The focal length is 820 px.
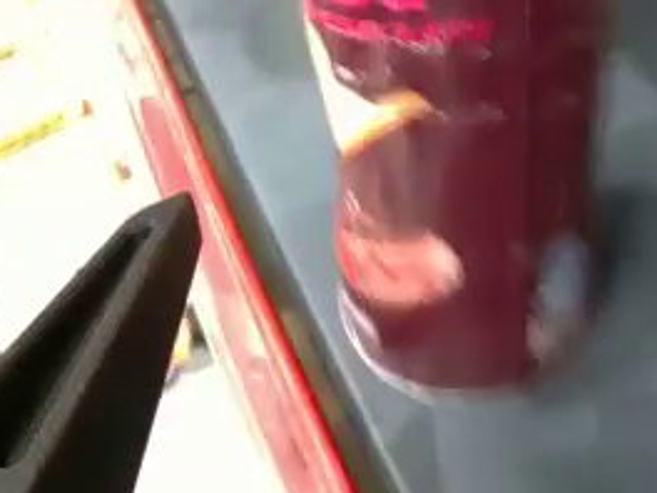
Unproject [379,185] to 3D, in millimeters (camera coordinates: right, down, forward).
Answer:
(10, -11, 149)

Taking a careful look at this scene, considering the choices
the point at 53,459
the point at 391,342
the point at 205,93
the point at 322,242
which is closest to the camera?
the point at 53,459

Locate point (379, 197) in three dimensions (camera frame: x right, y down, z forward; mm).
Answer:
(10, -9, 151)

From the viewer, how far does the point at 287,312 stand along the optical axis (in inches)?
8.86

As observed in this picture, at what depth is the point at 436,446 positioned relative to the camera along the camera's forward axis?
0.636ft

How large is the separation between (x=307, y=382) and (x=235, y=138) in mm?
100

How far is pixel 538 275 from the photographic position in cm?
16.1

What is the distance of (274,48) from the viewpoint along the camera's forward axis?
30.4 cm

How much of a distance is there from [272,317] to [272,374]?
0.02m

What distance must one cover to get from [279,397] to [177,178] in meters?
0.10

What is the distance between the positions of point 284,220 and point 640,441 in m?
0.12

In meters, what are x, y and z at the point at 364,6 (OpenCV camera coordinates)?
(0.006, -0.036, 0.123)

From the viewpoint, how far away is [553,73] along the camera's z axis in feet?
0.42

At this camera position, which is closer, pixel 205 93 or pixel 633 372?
pixel 633 372

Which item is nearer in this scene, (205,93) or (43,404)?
(43,404)

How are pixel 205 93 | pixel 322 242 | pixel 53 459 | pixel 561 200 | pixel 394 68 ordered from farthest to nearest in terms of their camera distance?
pixel 205 93 > pixel 322 242 > pixel 561 200 > pixel 394 68 > pixel 53 459

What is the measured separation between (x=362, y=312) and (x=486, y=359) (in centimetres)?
3.0

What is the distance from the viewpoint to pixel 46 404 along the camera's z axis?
3.63 inches

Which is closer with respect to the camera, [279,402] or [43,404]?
[43,404]

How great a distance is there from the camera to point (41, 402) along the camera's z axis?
92mm

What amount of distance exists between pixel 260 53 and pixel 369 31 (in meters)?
0.18

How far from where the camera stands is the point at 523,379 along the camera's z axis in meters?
0.20

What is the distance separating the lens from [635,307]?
209 mm
